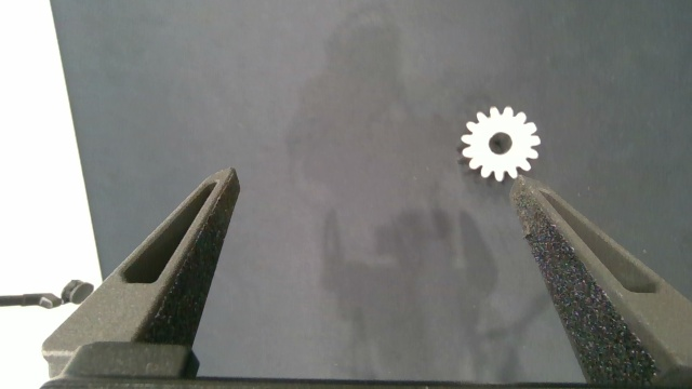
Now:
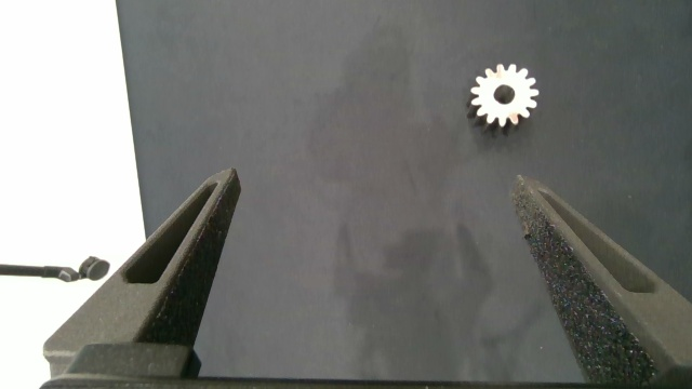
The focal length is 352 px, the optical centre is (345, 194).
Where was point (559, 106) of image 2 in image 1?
[562, 148]
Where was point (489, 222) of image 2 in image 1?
[488, 282]
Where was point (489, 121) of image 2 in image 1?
[483, 175]
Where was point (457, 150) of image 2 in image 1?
[449, 202]
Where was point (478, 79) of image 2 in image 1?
[469, 125]
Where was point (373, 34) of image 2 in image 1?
[348, 69]
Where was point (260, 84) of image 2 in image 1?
[223, 130]
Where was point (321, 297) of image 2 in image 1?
[305, 370]
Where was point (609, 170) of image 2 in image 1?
[620, 220]
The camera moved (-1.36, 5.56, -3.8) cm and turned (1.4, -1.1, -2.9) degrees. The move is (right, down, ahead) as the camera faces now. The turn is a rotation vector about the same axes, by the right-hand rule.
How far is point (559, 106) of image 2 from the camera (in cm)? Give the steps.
Match in image 1: (562, 148)
Lens distortion: small
Without the rotation = (562, 148) rotated by (-1.4, 1.1, 2.9) degrees = (573, 168)
Shift in y = 168 - 106 = 62 px
Pixels from centre = 168 - 194 = -26 px
Depth = (focal length * move down - pixels from centre * move ahead) / shift = (352 * 5.56 - (-26) * (-3.8)) / 62 = (1957.12 - 98.8) / 62 = 1858.32 / 62 = 30.0 cm
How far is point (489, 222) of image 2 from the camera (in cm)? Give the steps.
Match in image 1: (488, 282)
Lens distortion: small
Without the rotation = (488, 282) rotated by (-1.4, 1.1, 2.9) degrees = (492, 299)
Shift in y = 299 - 222 = 77 px
Pixels from centre = 299 - 194 = 105 px
Depth = (focal length * move down - pixels from centre * move ahead) / shift = (352 * 5.56 - 105 * (-3.8)) / 77 = (1957.12 - (-399)) / 77 = 2356.12 / 77 = 30.6 cm
